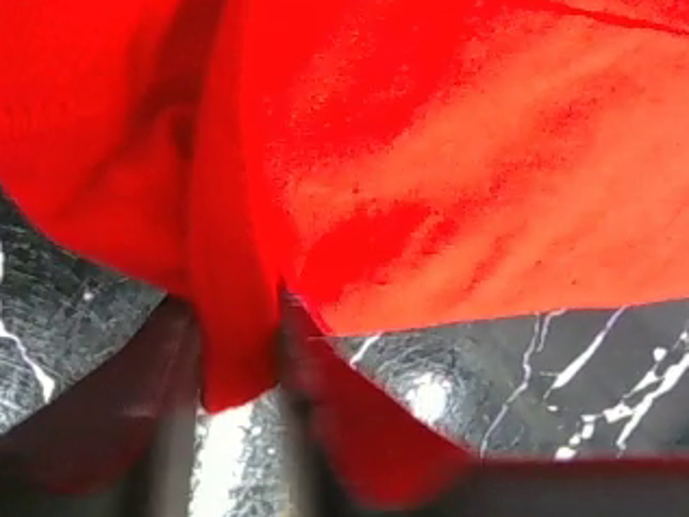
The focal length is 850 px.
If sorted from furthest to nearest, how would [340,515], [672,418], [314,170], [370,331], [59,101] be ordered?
1. [672,418]
2. [370,331]
3. [314,170]
4. [59,101]
5. [340,515]

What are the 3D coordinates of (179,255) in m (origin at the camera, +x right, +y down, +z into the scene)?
(-0.027, -0.001, 0.137)

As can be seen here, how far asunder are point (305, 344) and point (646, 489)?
0.085 m

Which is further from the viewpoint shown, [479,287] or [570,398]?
[570,398]

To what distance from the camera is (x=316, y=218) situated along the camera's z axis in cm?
15.8

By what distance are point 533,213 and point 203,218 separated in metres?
0.080

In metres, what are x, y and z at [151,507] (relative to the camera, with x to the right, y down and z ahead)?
(-0.019, 0.025, 0.084)

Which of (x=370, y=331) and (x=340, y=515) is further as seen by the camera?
(x=370, y=331)

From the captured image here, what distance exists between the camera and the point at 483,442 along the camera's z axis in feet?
0.754

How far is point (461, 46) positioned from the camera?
15.5 cm

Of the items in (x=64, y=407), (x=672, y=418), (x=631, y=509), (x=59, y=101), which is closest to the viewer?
(x=631, y=509)

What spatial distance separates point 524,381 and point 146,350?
136 millimetres

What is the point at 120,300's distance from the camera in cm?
15.1

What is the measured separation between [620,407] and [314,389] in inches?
6.94

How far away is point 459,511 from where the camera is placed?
0.136 feet

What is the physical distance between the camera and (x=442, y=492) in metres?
0.041

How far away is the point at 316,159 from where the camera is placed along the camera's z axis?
0.151 meters

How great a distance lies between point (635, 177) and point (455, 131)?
52 millimetres

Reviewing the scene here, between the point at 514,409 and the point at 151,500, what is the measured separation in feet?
0.521

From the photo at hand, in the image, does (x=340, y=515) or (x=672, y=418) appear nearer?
(x=340, y=515)

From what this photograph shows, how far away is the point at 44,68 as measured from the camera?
4.61 inches

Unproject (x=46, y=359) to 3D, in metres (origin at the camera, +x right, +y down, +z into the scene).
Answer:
(-0.054, 0.018, 0.150)

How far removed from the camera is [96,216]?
0.427ft
